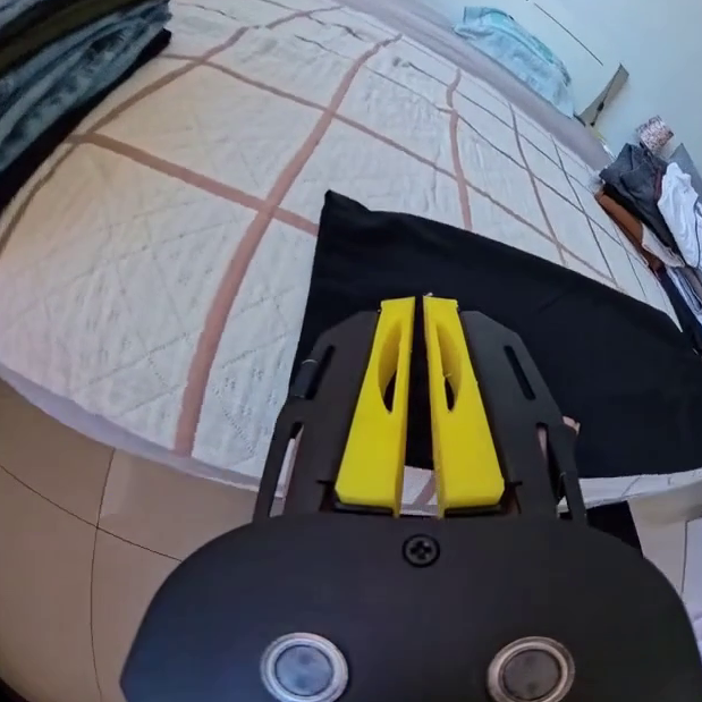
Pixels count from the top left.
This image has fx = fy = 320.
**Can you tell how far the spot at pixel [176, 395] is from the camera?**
~20.9 cm.

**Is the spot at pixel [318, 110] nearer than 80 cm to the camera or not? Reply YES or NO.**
YES.

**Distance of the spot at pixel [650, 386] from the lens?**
~38.9 cm.

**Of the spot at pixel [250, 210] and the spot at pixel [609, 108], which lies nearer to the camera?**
The spot at pixel [250, 210].

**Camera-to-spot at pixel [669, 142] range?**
~131.5 cm.

